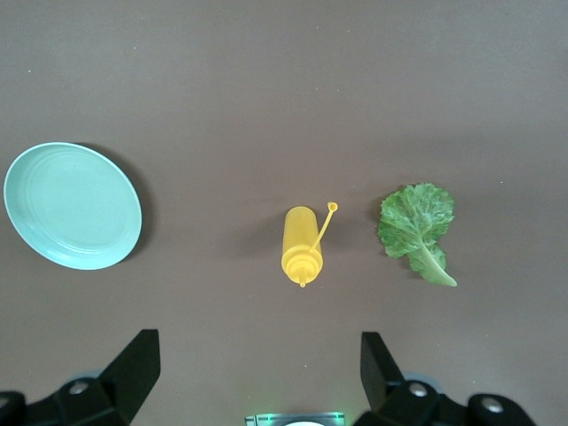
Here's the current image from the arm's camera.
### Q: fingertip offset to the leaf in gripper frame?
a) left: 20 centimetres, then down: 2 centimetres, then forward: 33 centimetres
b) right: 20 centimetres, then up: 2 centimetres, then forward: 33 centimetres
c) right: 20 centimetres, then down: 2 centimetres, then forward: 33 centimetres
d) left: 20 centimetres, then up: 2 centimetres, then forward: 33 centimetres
b)

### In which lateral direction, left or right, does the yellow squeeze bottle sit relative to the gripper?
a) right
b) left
a)

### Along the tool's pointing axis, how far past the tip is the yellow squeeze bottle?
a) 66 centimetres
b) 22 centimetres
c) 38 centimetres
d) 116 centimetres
b)

